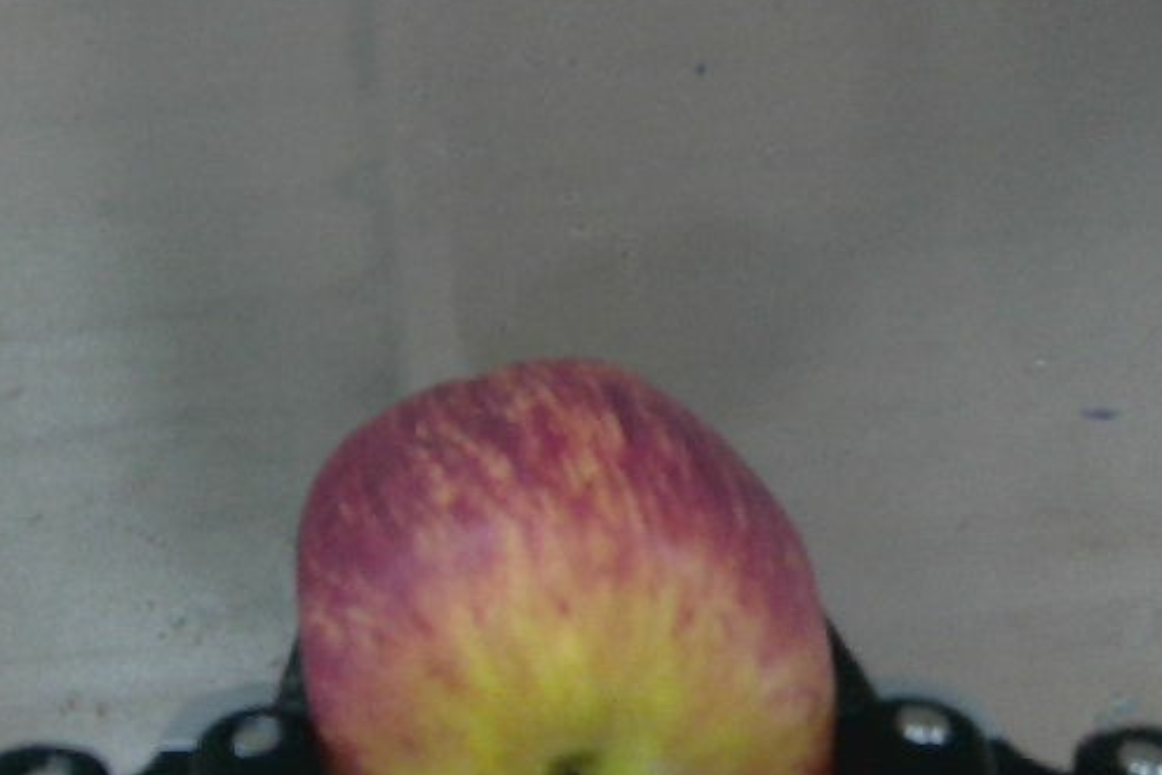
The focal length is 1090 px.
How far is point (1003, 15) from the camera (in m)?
0.21
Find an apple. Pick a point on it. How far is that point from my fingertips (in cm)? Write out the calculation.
Where the fingertips would meet: pixel (555, 628), depth ≈ 16.0 cm
Apple: pixel (559, 597), depth ≈ 12.2 cm
Ahead = object depth - fingertip depth = 12.2 - 16.0 = -3.8 cm
Right of the fingertips ≈ -0.2 cm
Down from the fingertips ≈ -1.7 cm
Total distance = sqrt(ahead^2 + right^2 + down^2) = sqrt((-3.8)^2 + (-0.2)^2 + (-1.7)^2) = 4.2 cm
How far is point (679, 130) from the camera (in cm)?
20.9
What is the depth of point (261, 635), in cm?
21.3
